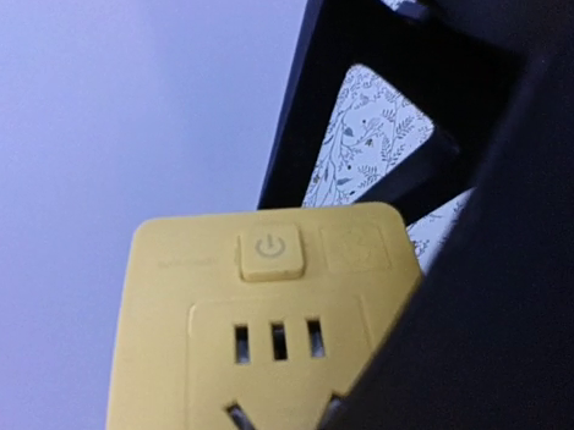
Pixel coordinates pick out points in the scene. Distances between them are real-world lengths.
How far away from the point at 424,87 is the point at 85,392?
0.68m

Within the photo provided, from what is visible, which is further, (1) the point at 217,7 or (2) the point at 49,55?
(1) the point at 217,7

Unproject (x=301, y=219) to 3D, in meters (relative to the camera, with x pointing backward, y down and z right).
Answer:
(-0.084, 0.001, 0.003)

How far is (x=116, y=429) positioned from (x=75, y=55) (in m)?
0.61

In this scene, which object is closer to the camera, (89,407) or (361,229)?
(361,229)

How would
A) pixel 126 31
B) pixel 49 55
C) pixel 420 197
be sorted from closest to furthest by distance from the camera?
pixel 420 197, pixel 49 55, pixel 126 31

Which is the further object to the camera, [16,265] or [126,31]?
[126,31]

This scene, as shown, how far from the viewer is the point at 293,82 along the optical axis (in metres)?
0.09

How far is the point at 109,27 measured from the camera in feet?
1.80

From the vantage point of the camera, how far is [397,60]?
0.09 meters

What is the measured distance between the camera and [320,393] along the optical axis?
0.06m

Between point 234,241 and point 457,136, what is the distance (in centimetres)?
6.1

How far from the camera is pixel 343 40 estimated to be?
0.08 meters

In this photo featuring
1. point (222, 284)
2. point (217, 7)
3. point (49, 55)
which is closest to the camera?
point (222, 284)

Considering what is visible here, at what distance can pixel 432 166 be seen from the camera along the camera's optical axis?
10.4 cm

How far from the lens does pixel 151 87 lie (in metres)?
0.60

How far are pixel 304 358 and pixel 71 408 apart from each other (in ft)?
2.22

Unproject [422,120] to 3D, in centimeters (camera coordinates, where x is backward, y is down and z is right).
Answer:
(-53.0, -12.7, 18.2)

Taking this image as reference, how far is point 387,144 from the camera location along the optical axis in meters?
0.56

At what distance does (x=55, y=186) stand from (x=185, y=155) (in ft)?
0.68

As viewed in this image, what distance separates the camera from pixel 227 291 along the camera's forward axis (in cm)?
7.3

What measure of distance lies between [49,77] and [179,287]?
584mm

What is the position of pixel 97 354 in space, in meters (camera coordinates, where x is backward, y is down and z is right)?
(-0.589, 0.222, -0.299)
